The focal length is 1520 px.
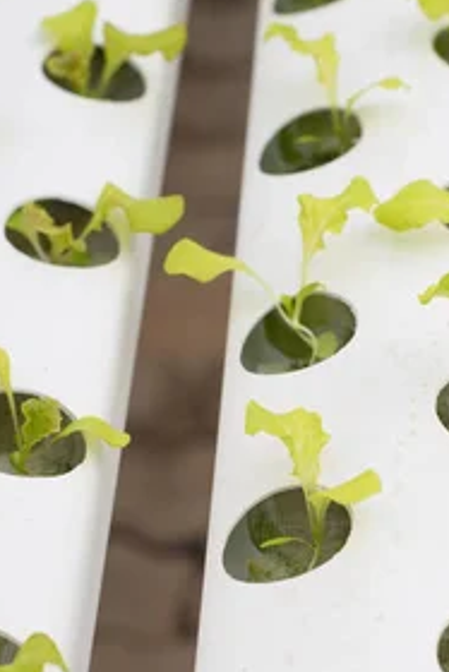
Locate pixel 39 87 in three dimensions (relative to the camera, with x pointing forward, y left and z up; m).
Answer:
(0.84, 0.10, 0.13)

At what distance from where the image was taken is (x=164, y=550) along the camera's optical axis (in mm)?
773

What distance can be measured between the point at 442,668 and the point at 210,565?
113 millimetres

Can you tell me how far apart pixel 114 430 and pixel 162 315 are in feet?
0.76

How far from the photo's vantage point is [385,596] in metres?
0.61

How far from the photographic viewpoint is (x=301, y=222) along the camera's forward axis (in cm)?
71

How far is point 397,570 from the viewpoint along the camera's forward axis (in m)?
0.62

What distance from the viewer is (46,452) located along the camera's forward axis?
0.69 m

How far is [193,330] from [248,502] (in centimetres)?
22

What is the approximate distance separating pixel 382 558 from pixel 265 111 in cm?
32

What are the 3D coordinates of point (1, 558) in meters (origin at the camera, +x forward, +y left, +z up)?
(0.63, 0.09, -0.09)

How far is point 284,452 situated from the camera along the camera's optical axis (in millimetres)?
671

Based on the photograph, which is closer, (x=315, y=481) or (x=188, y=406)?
(x=315, y=481)

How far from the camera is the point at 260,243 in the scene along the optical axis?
780 millimetres

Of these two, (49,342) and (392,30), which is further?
(392,30)

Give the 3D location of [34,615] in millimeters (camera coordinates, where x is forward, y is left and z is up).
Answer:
(618, 77, -114)

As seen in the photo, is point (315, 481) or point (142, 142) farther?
point (142, 142)

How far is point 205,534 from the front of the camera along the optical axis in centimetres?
78

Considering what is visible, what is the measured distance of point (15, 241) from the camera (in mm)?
769

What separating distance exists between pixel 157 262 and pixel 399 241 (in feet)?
0.63

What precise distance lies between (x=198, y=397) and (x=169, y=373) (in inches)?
0.9
